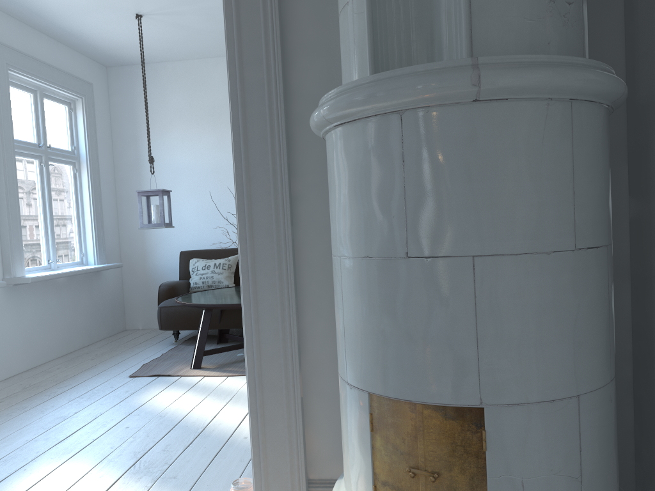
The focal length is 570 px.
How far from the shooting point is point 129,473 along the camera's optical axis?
96.5 inches

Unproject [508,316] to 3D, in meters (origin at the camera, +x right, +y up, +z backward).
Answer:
(0.37, -0.13, -1.17)

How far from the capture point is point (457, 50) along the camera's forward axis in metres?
1.27

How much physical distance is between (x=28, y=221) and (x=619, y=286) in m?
4.53

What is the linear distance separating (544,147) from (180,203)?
17.2 feet

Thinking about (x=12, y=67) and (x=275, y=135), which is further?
(x=12, y=67)

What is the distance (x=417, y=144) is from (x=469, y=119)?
115 millimetres

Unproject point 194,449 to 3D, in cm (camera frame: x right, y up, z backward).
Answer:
(-63, -92, -268)

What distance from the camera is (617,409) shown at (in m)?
1.77

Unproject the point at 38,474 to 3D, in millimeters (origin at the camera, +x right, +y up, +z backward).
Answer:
(-1268, -961, -2490)

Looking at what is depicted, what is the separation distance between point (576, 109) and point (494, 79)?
0.71 ft

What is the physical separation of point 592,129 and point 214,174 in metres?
5.07

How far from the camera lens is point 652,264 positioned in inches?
62.6

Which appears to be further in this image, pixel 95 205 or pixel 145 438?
pixel 95 205

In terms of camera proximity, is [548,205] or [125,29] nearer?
[548,205]

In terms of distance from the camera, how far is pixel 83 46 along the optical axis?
17.5ft

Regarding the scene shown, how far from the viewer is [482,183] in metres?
1.16

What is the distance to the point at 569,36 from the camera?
1.25m

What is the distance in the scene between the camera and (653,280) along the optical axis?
1.59 metres

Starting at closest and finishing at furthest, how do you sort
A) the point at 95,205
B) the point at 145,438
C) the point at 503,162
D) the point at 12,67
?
the point at 503,162, the point at 145,438, the point at 12,67, the point at 95,205

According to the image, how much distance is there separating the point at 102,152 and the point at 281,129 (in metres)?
4.64

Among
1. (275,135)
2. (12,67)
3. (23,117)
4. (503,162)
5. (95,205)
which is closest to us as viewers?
(503,162)

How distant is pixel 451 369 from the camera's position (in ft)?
3.92
